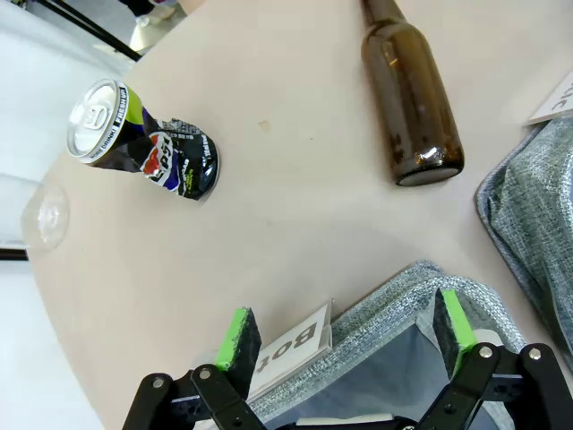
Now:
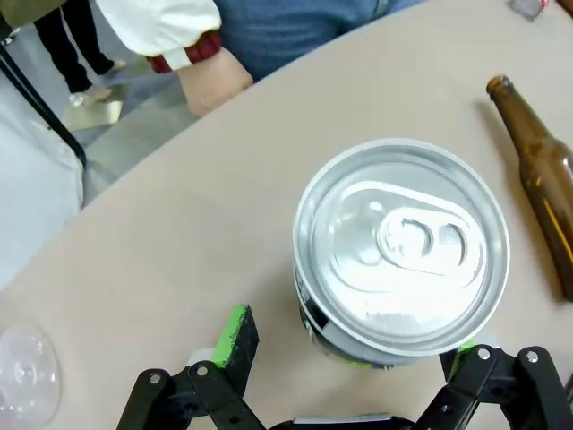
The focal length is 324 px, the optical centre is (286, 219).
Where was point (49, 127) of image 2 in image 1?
[115, 50]
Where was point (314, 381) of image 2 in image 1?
[175, 212]
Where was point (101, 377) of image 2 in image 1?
[85, 211]
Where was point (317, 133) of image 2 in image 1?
[210, 50]
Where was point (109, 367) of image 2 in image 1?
[89, 205]
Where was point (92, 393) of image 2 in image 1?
[80, 221]
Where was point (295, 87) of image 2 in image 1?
[207, 18]
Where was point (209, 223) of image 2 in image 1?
hidden
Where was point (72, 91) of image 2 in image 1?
[136, 15]
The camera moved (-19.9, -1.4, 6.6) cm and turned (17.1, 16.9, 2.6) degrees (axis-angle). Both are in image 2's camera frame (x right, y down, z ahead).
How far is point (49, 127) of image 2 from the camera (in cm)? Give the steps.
Same point in image 1: (115, 50)
Lens distortion: too large to triangulate
Estimated depth ≈ 105.1 cm
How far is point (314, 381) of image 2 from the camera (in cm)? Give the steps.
Same point in image 1: (175, 212)
Lens distortion: too large to triangulate
Estimated depth ≈ 17.3 cm
